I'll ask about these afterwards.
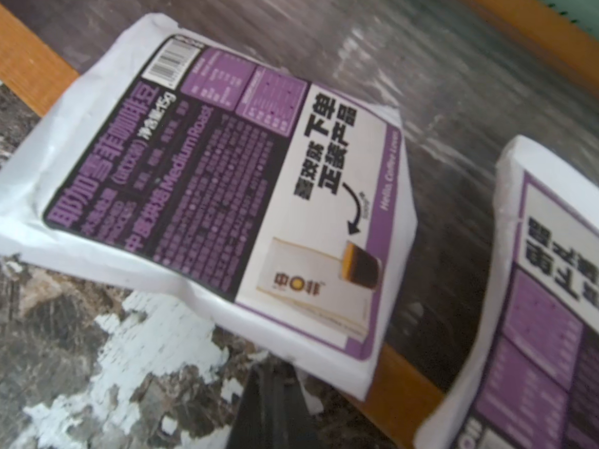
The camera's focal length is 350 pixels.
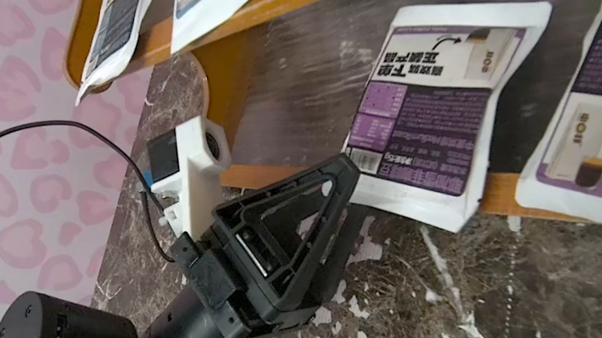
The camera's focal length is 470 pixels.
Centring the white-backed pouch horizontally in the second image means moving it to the left.
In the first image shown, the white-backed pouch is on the left.
